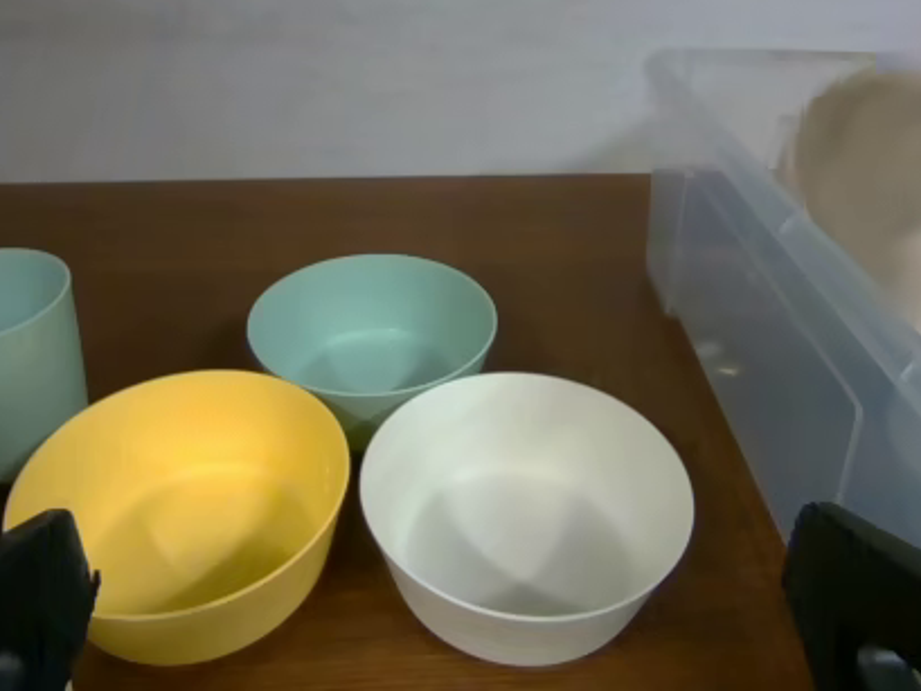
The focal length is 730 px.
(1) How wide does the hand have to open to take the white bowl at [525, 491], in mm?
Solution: around 116 mm
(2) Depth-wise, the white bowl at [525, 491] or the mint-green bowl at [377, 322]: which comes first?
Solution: the white bowl
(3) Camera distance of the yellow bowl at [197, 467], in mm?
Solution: around 322 mm
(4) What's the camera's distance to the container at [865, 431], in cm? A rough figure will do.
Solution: around 22 cm
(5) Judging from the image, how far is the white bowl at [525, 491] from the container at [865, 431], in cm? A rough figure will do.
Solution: around 14 cm
